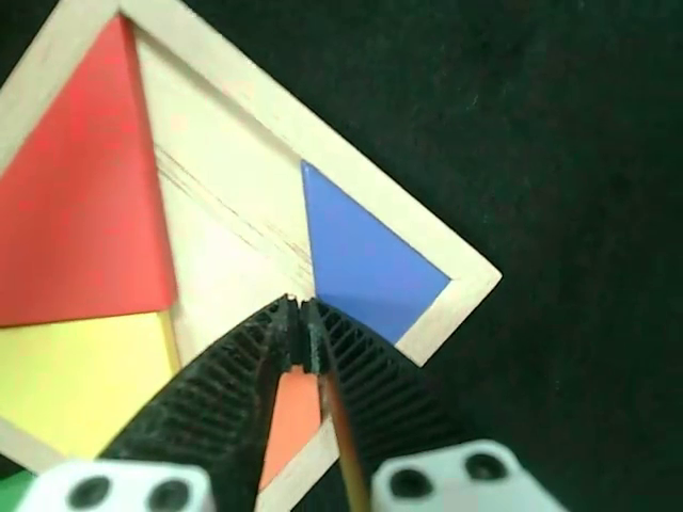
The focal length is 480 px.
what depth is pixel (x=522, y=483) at around 74 mm
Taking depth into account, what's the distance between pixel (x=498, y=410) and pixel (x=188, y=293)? around 95 mm
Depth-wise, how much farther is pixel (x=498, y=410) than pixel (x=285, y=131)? around 24 mm
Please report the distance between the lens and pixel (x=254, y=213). around 125 mm
